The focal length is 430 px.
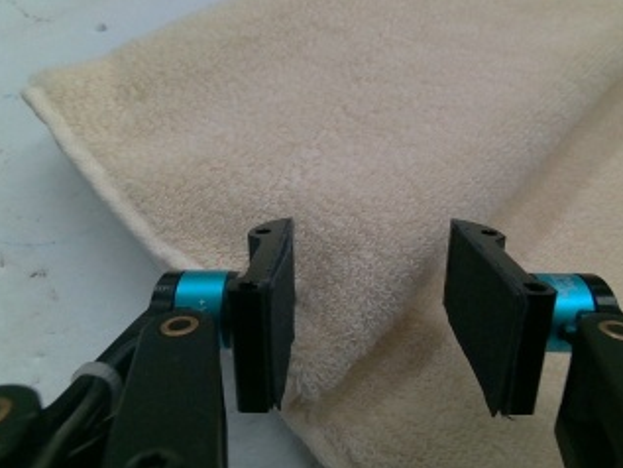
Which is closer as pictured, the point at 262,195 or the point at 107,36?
the point at 262,195

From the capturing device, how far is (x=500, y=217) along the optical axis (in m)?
0.145

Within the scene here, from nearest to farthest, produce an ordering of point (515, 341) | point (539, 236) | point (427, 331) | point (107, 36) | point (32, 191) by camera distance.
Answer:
point (515, 341) → point (427, 331) → point (539, 236) → point (32, 191) → point (107, 36)

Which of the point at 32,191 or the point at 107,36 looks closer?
the point at 32,191

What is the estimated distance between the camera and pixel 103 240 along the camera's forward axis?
14.2 cm

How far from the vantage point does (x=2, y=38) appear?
215 mm

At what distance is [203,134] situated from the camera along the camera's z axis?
16.5cm

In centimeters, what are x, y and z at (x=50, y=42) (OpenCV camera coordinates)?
(-12.8, -9.4, 21.2)

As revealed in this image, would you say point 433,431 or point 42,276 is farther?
point 42,276

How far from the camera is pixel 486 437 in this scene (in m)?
0.087

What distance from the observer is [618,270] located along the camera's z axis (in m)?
0.118

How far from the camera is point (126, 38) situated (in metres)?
0.211

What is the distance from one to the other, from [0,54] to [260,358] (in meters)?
0.223

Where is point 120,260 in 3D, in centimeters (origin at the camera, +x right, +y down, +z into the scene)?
(-6.0, 0.8, 13.6)

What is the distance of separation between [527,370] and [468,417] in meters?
0.025

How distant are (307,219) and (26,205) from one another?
10.2 cm

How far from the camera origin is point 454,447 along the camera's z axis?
0.282ft

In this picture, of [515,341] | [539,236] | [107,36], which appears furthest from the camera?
[107,36]

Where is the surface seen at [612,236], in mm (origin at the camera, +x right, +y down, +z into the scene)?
(96, 1, 131)

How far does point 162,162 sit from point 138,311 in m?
0.055

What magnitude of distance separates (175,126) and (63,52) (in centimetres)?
8.9

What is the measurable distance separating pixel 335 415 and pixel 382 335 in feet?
0.072

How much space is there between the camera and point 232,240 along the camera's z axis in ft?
0.415
